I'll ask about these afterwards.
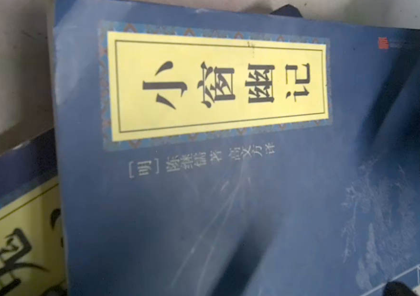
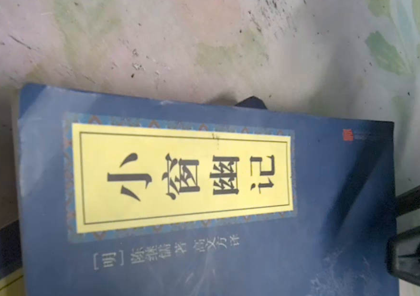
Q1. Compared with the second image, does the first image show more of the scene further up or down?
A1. down

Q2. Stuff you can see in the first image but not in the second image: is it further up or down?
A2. down

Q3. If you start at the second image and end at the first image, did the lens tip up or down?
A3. down

